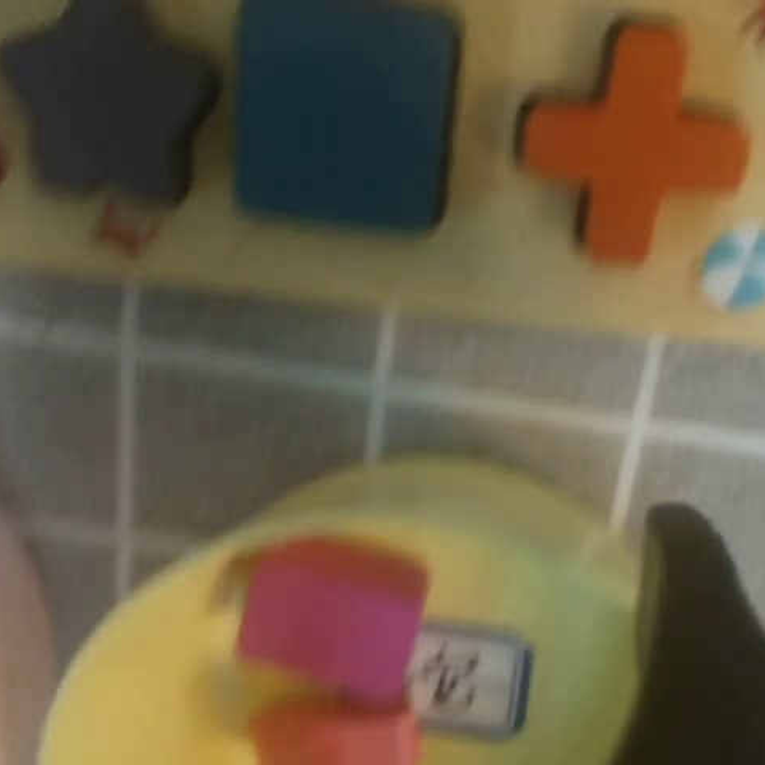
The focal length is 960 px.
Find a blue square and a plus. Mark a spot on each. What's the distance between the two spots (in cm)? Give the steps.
Blue square: pixel (345, 113), depth ≈ 15.5 cm
Plus: pixel (633, 141), depth ≈ 15.2 cm
Offset in the image plane ≈ 4.6 cm
Depth offset = 15.5 - 15.2 = 0.3 cm
Straight-line distance = sqrt(offset in the image plane^2 + depth offset^2) = sqrt(4.6^2 + 0.3^2) = 4.6 cm
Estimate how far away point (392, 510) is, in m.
0.143
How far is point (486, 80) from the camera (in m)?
0.157
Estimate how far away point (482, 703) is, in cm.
19.8
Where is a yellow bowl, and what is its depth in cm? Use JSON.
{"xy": [147, 668], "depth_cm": 17.1}
